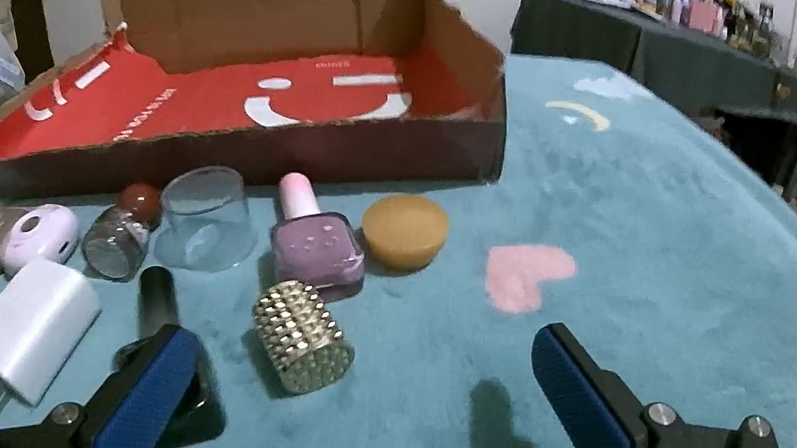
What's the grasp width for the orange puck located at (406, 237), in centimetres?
Close to 3.6 centimetres.

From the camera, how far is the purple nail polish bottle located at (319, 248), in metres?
0.157 metres from the camera.

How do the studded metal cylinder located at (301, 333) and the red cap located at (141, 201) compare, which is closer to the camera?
The studded metal cylinder is closer.

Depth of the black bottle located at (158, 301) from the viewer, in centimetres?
Estimated at 13.9 centimetres.

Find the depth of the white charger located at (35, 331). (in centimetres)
About 11.3 centimetres from the camera.

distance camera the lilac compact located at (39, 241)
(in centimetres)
Close to 15.9 centimetres.

